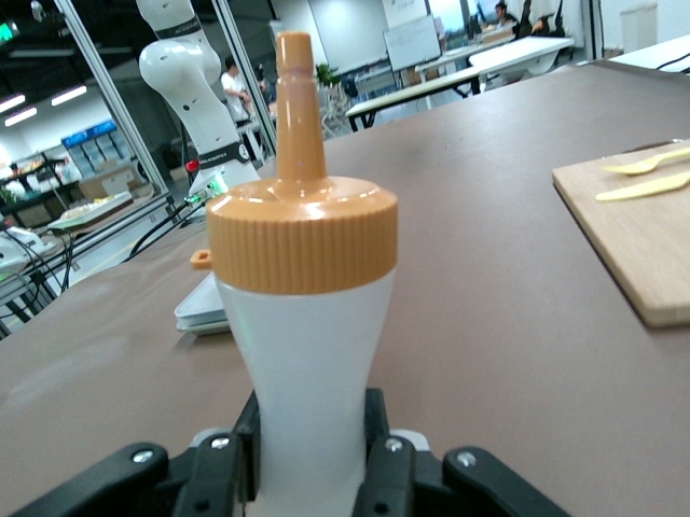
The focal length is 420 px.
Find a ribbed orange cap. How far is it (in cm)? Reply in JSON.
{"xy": [305, 232], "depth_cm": 8.6}
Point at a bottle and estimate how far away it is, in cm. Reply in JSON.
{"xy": [303, 257], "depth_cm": 8.7}
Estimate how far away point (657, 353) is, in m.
0.259
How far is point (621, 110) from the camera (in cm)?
75.2
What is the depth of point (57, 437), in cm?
38.8
